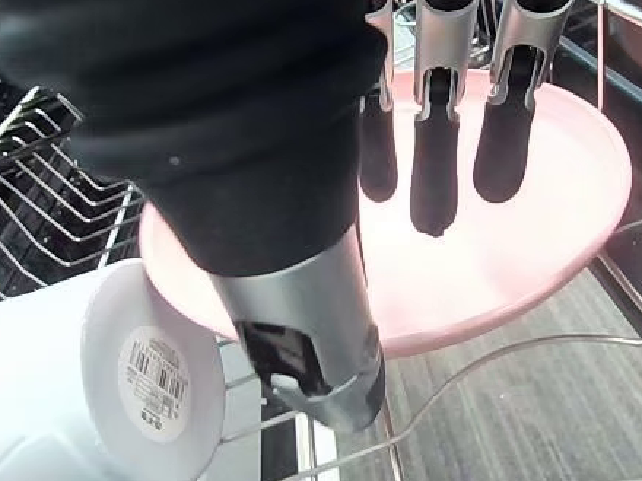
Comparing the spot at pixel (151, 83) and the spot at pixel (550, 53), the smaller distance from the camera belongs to the spot at pixel (151, 83).
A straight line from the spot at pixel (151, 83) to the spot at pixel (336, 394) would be 6.8 cm long.
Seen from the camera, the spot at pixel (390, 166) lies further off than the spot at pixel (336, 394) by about 6.8 cm.
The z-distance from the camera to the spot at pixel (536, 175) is 18.5 cm.
